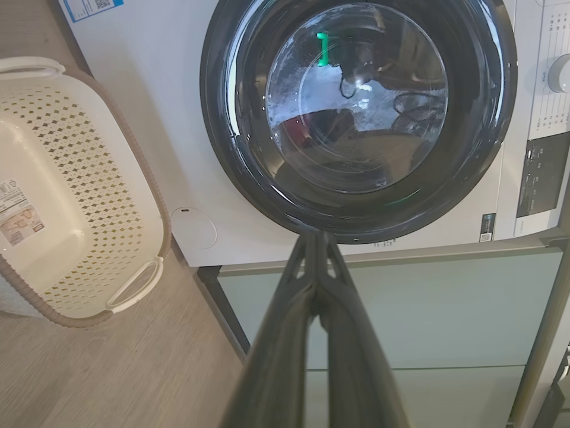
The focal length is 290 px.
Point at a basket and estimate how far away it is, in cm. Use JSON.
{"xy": [57, 229], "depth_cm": 44.4}
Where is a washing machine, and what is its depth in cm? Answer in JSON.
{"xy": [369, 120], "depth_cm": 50.3}
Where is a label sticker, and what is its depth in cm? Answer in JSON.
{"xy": [10, 211], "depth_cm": 38.2}
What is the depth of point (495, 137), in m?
0.449
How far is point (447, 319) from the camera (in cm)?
70.9
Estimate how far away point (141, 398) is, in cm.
56.9
